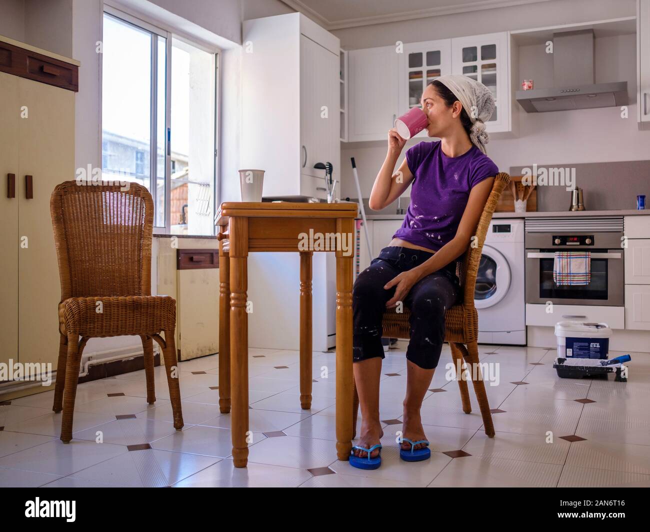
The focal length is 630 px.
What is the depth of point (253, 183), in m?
2.25
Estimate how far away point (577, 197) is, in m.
4.76
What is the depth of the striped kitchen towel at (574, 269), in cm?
424.2
